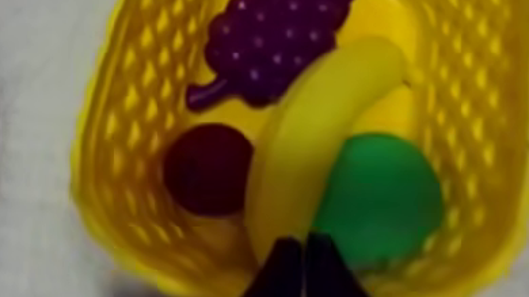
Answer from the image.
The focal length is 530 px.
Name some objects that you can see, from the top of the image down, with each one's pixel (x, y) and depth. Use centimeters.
dark red toy fruit: [205, 171], 23.7 cm
green toy fruit: [381, 201], 24.3 cm

